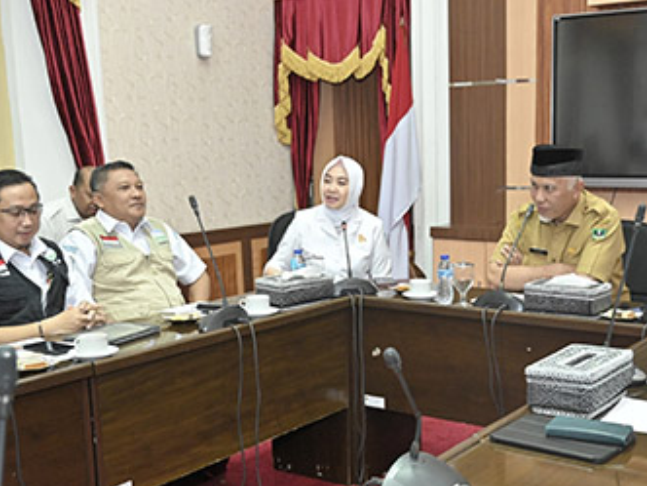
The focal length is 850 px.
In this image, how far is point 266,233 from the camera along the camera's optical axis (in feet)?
19.5

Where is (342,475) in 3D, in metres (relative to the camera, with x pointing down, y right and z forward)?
(0.89, 0.07, 3.24)

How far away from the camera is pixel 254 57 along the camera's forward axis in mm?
5879

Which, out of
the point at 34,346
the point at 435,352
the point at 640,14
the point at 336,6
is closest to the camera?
the point at 34,346

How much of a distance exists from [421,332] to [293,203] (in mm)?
3298

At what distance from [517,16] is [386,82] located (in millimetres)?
916

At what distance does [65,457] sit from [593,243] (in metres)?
2.03

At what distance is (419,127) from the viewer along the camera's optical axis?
5.53 meters

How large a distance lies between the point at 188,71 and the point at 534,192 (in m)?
2.85

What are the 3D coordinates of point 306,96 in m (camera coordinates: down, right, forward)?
(-1.00, -0.10, 5.96)

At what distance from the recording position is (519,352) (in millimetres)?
2751

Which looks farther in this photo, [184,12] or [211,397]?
[184,12]

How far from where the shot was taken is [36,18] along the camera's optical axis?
4.67 meters

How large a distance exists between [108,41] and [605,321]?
11.2 feet

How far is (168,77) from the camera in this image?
17.5ft

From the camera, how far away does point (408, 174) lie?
18.1 ft

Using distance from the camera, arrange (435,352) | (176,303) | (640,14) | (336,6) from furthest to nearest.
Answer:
(336,6)
(640,14)
(176,303)
(435,352)

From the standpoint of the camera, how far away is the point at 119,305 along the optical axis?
3.42 meters

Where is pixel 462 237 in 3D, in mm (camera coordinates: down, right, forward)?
(-35, 861, 5207)

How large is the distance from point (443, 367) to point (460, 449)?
1.37 meters

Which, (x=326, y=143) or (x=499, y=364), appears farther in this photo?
(x=326, y=143)

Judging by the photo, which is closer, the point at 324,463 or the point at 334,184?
the point at 324,463

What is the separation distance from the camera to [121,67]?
16.5 ft
